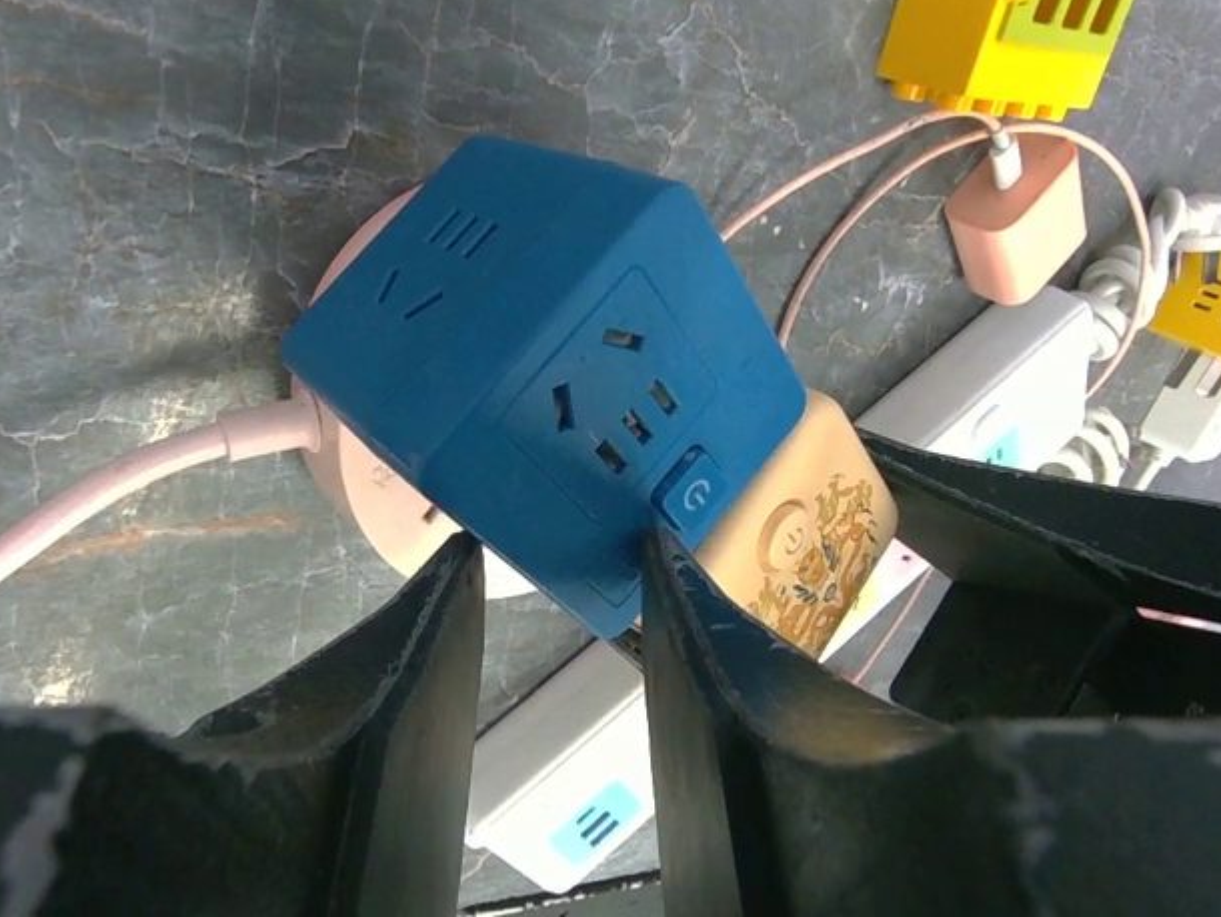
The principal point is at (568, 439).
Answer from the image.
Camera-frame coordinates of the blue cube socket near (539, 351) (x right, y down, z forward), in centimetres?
(-0.4, -1.2, 12.0)
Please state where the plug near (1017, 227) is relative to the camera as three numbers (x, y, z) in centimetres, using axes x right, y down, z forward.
(14.9, -7.0, 28.4)
